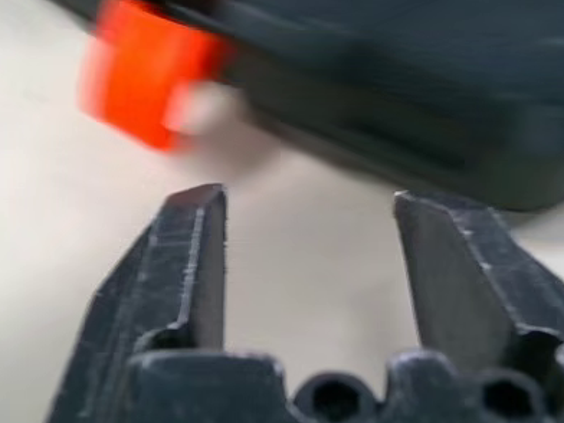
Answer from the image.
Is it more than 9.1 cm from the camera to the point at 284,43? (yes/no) Yes
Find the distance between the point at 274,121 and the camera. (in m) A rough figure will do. Close to 0.19 m.
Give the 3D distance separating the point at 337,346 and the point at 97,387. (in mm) I'd say 94 mm.
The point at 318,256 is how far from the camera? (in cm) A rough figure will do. Approximately 17 cm.
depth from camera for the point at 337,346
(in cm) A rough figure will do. About 15 cm from the camera.
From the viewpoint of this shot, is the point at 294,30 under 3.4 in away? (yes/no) No
